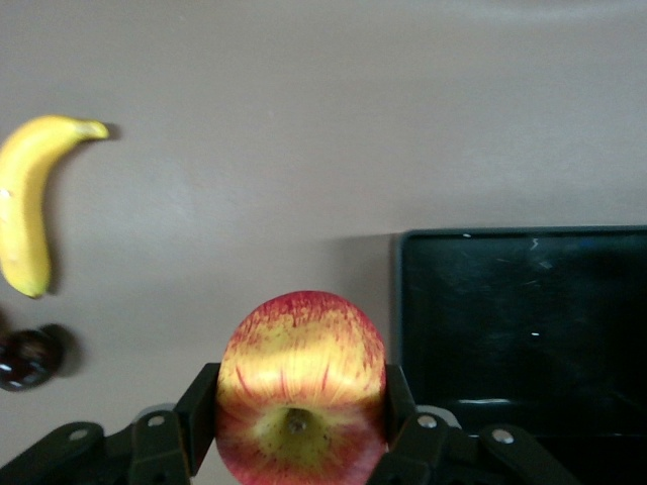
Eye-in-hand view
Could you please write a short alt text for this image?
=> A robot gripper holds a red and yellow apple beside a black tray.
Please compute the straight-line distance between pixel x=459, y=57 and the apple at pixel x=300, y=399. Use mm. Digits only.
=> 369
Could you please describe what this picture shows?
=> A black gripper holds a red and yellow apple above a plain greyish surface, with a banana and a dark, shiny round object on the left and a black tray on the right.
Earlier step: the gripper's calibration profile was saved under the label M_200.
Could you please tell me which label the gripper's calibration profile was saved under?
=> M_200
